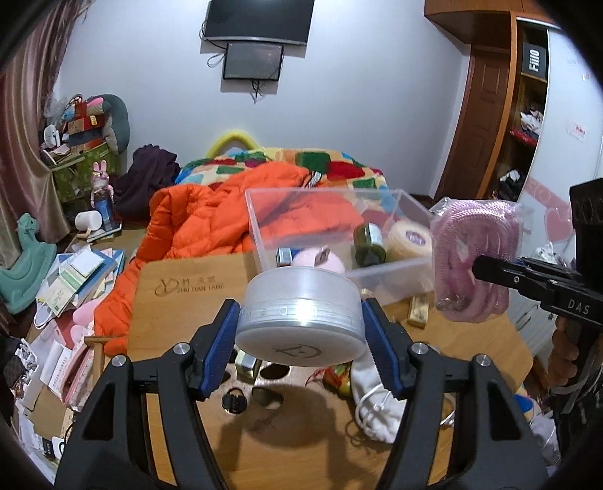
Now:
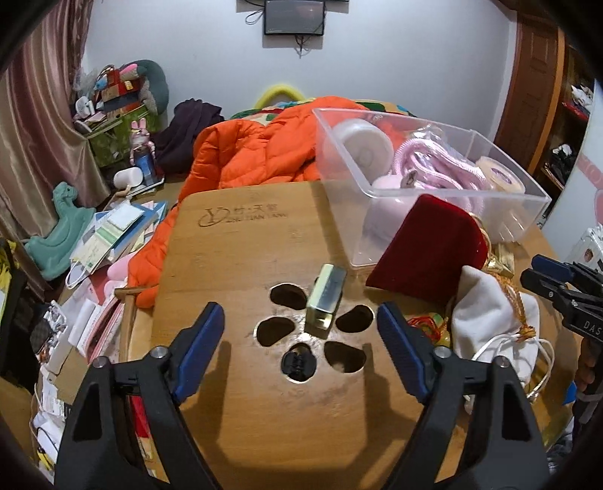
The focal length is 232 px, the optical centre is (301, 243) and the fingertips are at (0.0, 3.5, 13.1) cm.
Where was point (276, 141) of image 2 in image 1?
[219, 212]
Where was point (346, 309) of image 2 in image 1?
[266, 364]
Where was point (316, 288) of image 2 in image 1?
[239, 350]
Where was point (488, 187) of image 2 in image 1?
[397, 255]
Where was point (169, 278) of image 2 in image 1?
[134, 337]
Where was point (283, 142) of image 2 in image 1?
[226, 213]
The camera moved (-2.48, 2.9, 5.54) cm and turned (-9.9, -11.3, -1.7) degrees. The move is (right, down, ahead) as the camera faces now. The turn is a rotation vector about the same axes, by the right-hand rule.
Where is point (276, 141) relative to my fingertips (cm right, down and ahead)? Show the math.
Same point in image 1: (219, 212)
Lens distortion: too large to triangulate
Depth ≈ 30.6 cm
Right of the camera ≈ -3.7 cm
Down from the camera ≈ -14.5 cm
Offset = (right, down, depth) - fingertips = (-3.7, -14.5, 30.6) - (0.0, 3.5, 13.1) = (-3.7, -18.0, 17.5) cm
Would the fingertips close on that exact spot? no
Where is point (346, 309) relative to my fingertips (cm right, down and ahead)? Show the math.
Same point in image 1: (266, 364)
Lens distortion: too large to triangulate
Depth ≈ 15.4 cm
Right of the camera ≈ 3.1 cm
Down from the camera ≈ 4.5 cm
Offset = (right, down, depth) - fingertips = (3.1, 4.5, 15.4) - (0.0, 3.5, 13.1) = (3.1, 1.0, 2.3) cm
Would the fingertips close on that exact spot? no
